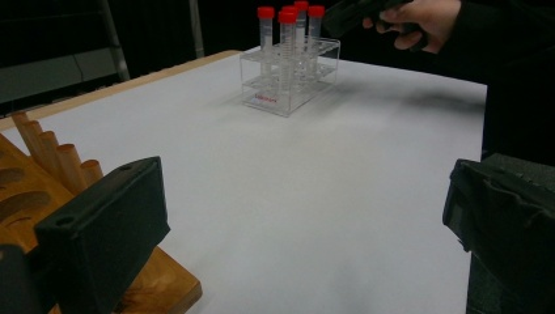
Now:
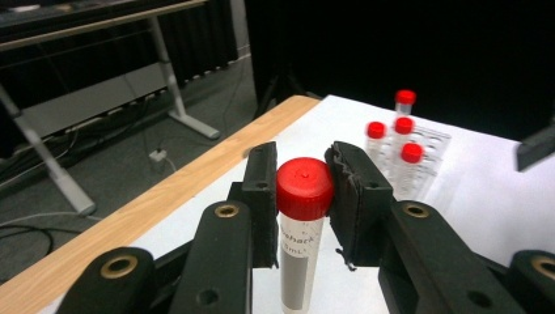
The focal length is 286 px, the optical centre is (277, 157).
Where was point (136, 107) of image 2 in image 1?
hidden
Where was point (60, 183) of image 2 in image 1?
out of view
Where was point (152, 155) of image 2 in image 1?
hidden
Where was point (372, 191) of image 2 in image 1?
on the gripper
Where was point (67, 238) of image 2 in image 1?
out of view
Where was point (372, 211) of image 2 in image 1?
on the gripper
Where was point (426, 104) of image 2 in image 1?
hidden
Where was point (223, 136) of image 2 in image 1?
hidden
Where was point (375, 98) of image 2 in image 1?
hidden
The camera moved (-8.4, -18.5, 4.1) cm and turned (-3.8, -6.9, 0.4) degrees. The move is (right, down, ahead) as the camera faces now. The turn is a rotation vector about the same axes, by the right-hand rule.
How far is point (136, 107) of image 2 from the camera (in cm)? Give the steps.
Same point in image 1: hidden, so can't triangulate
Depth ≈ 203.4 cm
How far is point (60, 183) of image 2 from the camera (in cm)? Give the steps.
Same point in image 1: out of view, so can't triangulate
Depth ≈ 139.7 cm
